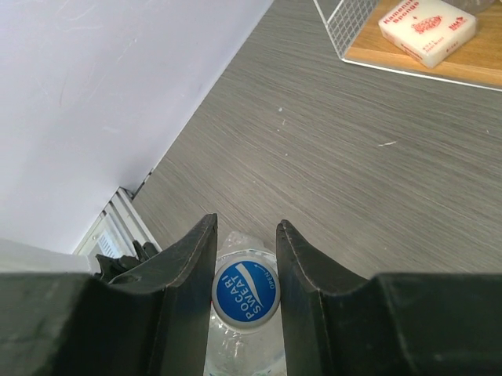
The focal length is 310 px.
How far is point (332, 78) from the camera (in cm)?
51.8
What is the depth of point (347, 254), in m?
0.404
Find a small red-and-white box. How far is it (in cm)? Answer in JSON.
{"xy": [429, 29], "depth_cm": 40.3}
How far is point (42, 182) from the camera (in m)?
0.651
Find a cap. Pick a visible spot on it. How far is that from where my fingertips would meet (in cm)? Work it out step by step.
Where the fingertips would meet: pixel (246, 224), depth ≈ 14.9 cm
Cap: pixel (246, 295), depth ≈ 12.4 cm
Forward = object depth - fingertip depth = 12.4 - 14.9 = -2.5 cm
Right of the fingertips ≈ 0.1 cm
Down from the fingertips ≈ 2.6 cm
Distance = √(forward² + right² + down²) = √((-2.5)² + 0.1² + 2.6²) = 3.6 cm
